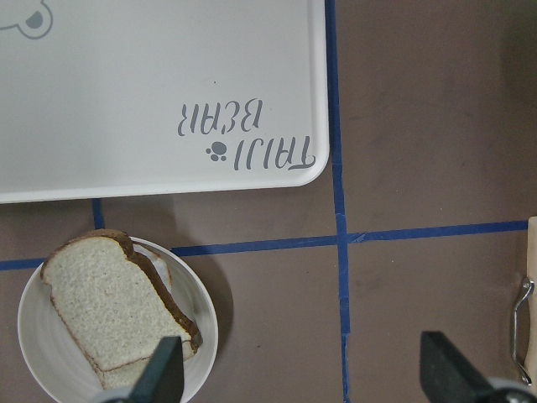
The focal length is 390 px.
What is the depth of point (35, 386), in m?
0.423
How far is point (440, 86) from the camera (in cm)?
37.5
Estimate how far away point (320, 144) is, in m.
0.379
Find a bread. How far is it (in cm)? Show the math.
Pixel: (112, 301)
Edges: (71, 335), (161, 279)
Apparent size = √((161 - 71)² + (335 - 279)²) = 106 px
Physical size ≈ 10.9 cm
Depth = focal length · physical size / apparent size = 390 · 10.9 / 106 = 40.1 cm
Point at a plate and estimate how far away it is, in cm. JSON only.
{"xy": [56, 363], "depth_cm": 40.5}
